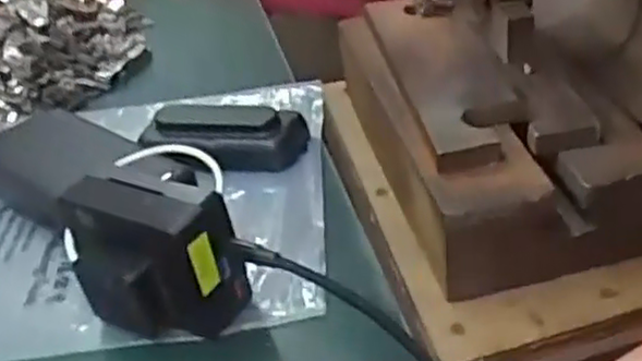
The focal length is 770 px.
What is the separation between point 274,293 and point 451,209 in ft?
0.349

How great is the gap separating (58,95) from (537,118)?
39.3cm

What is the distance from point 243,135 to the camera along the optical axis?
0.521 m

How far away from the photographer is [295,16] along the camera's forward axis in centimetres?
104.9

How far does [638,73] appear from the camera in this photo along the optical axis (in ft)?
1.474

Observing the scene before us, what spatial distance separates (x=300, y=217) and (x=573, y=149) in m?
0.161

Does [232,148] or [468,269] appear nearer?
[468,269]

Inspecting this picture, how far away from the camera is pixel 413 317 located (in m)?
0.398

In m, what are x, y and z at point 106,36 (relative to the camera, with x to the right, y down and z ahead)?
(-0.180, -0.123, 0.705)

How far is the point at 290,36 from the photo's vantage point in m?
1.055

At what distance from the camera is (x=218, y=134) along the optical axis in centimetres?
52.6

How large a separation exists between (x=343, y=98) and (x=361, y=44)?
0.296ft

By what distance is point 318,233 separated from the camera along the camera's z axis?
438 millimetres

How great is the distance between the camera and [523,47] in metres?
0.409

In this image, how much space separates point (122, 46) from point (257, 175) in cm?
24.3

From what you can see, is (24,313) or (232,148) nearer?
(24,313)

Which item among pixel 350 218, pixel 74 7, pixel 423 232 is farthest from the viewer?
pixel 74 7

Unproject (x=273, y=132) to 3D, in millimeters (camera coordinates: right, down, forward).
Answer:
(-30, -31, 512)

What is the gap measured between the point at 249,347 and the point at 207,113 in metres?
0.197

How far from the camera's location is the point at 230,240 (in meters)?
0.376

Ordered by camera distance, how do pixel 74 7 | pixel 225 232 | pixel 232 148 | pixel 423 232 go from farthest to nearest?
pixel 74 7
pixel 232 148
pixel 423 232
pixel 225 232

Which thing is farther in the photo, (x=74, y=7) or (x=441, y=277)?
(x=74, y=7)

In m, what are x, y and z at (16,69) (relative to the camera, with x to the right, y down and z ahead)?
(-0.226, -0.084, 0.632)
